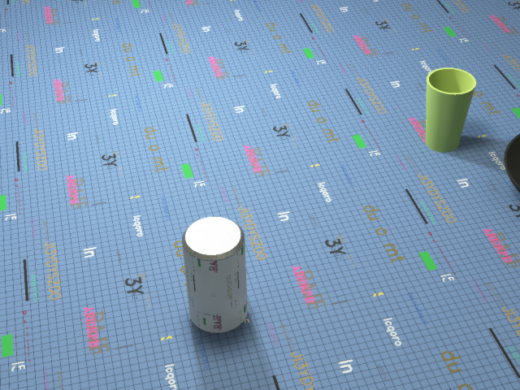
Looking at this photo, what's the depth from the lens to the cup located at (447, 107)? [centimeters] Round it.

114cm

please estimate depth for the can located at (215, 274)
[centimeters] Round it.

89cm

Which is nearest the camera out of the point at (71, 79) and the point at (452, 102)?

the point at (452, 102)

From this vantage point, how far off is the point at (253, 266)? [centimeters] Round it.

103cm

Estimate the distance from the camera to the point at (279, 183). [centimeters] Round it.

115cm

